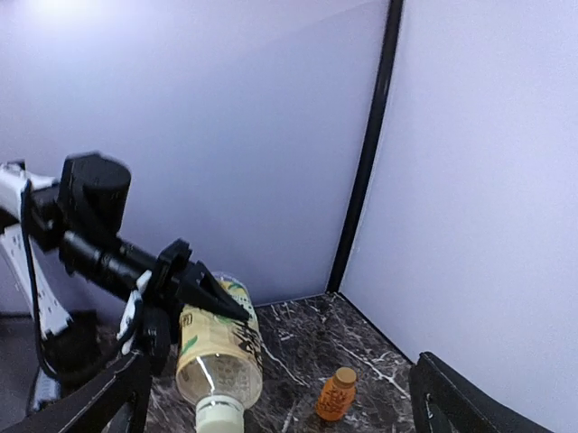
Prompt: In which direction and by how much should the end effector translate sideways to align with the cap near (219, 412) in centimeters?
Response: Left by 3.6 cm.

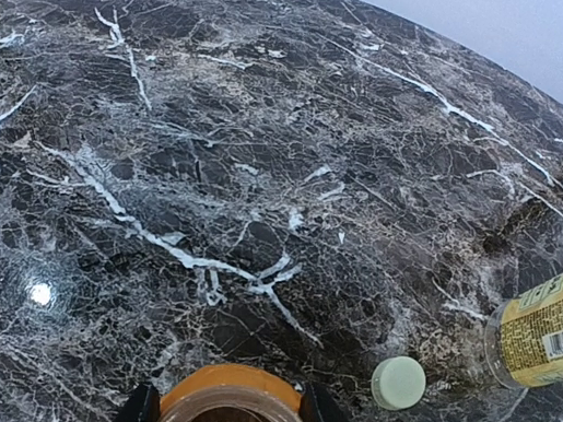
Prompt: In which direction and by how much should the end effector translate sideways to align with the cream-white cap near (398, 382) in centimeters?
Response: Right by 9.1 cm.

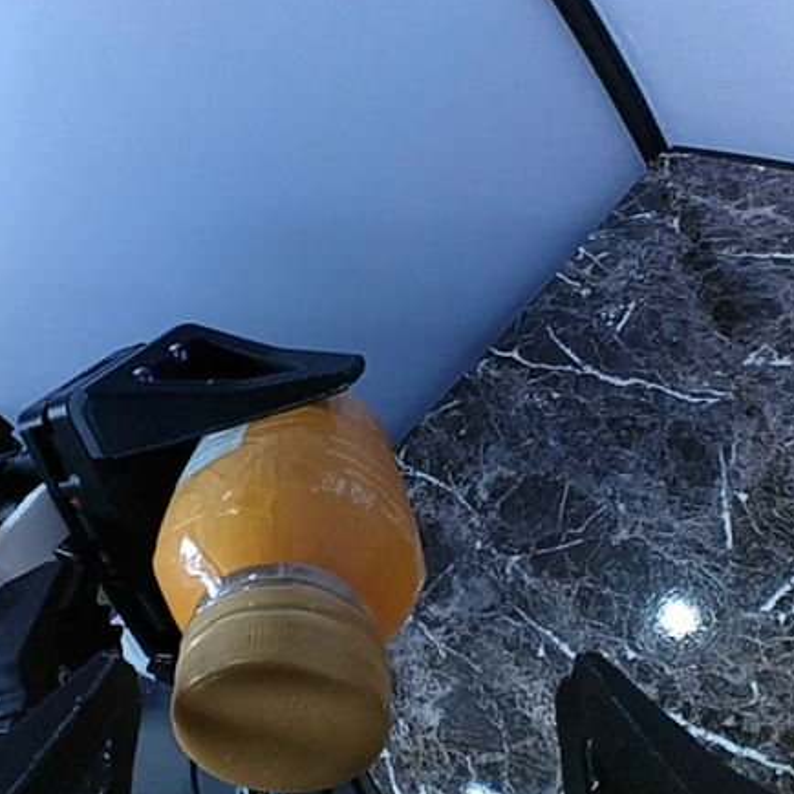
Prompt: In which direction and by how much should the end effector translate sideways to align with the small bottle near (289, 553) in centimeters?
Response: Left by 1.2 cm.

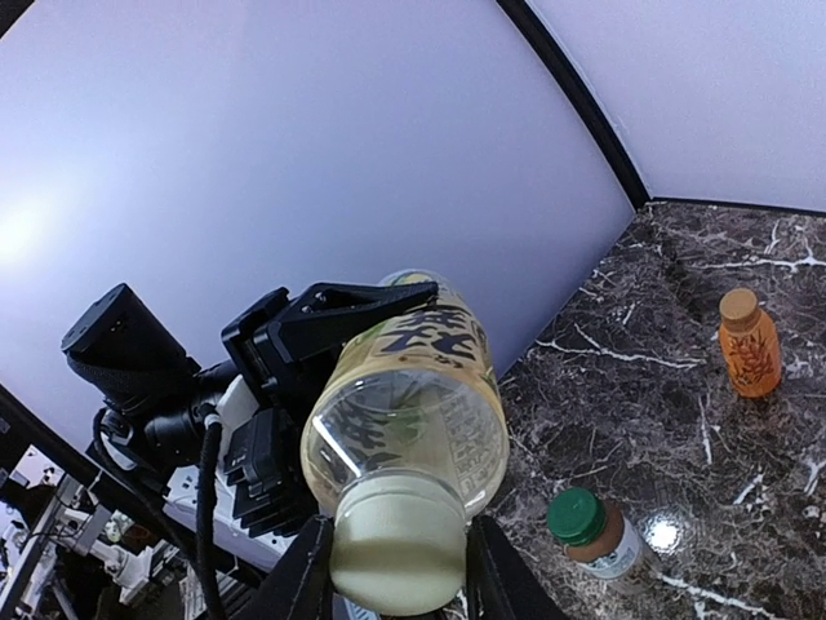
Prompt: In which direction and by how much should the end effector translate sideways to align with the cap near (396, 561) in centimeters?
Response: Left by 0.1 cm.

